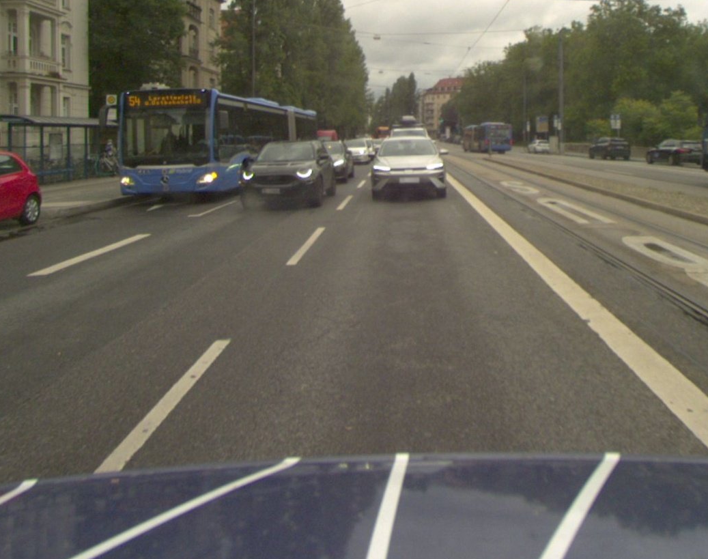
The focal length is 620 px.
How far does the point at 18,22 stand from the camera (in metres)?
30.9

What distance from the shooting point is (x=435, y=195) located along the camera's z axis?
16459 mm

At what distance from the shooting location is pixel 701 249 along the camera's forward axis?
8.44 meters

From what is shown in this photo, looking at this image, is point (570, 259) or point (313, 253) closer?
point (570, 259)

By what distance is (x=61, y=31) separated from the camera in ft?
112

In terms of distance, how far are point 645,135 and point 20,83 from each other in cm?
4165

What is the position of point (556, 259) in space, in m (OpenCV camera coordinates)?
(2.64, -0.26, 7.98)

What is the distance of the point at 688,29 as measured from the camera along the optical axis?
6525 centimetres

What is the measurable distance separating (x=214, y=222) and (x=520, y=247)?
22.1ft

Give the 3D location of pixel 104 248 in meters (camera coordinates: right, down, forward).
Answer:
(-4.02, -0.56, 10.63)

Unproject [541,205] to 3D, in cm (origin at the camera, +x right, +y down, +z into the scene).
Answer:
(419, -163, 1352)

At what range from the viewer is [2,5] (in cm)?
3070

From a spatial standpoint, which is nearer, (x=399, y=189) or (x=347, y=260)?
(x=347, y=260)

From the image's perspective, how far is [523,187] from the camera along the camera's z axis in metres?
17.9

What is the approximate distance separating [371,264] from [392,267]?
0.32 m

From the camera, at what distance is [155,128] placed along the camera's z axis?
15.5 meters

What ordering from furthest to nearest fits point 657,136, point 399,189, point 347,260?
point 657,136 → point 399,189 → point 347,260

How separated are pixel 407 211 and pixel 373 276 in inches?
233

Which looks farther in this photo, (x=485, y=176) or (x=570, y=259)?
(x=485, y=176)

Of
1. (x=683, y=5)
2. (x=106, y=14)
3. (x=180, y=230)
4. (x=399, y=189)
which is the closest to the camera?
(x=180, y=230)

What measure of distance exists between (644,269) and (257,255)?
17.1 feet

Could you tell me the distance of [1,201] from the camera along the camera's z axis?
11788 millimetres

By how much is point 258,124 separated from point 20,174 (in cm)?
1115
